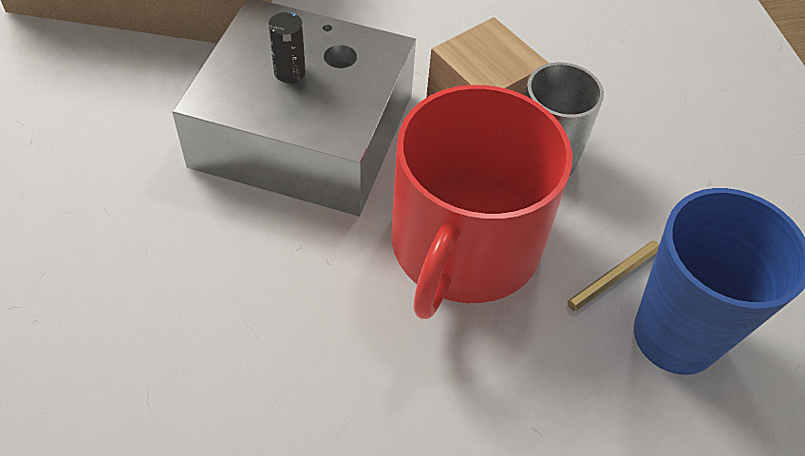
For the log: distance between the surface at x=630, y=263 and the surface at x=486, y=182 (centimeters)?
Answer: about 10 cm
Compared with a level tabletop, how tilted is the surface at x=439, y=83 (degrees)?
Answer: about 90°
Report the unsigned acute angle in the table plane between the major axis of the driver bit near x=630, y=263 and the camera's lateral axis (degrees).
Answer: about 38°
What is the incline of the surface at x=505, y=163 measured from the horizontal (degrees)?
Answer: about 90°
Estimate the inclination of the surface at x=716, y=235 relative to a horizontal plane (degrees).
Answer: about 83°
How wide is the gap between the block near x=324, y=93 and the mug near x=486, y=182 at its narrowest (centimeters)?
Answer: about 2 cm
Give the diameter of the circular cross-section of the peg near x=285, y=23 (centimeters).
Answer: about 2 cm
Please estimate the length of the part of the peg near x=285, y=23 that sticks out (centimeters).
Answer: about 4 cm
